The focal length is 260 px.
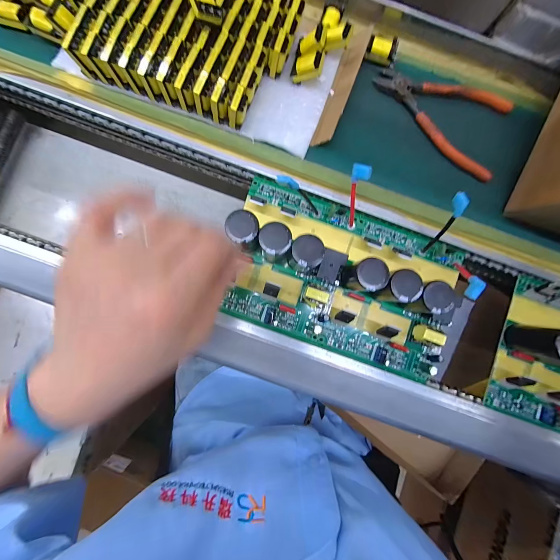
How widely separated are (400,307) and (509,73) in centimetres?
28.3

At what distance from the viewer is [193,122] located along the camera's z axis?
0.848 feet

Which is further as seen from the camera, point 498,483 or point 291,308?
point 498,483

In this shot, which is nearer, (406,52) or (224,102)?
(224,102)

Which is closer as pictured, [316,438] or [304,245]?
[304,245]

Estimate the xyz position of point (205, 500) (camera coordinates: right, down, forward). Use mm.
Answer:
(-54, 158, 183)

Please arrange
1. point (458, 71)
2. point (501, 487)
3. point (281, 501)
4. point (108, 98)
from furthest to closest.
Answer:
point (501, 487), point (458, 71), point (108, 98), point (281, 501)

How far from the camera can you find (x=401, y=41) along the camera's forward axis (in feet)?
0.920

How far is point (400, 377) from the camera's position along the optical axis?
0.262 m

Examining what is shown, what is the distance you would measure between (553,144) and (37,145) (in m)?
0.631

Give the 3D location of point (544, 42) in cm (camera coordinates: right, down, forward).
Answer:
(32.1, -28.8, 31.0)

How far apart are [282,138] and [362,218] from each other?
117mm

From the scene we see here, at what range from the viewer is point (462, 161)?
0.876ft

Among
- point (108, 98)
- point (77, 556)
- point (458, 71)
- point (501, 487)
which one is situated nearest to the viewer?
point (77, 556)

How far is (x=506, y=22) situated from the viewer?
12.42 inches

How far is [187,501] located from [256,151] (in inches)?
11.91

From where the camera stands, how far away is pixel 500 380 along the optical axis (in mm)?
269

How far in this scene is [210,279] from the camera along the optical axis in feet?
0.474

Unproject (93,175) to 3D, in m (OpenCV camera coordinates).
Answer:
(-0.278, -0.156, 0.379)

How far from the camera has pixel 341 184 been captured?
267 mm

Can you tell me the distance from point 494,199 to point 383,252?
0.435ft

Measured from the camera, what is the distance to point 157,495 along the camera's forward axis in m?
0.173

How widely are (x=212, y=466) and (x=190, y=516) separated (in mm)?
39
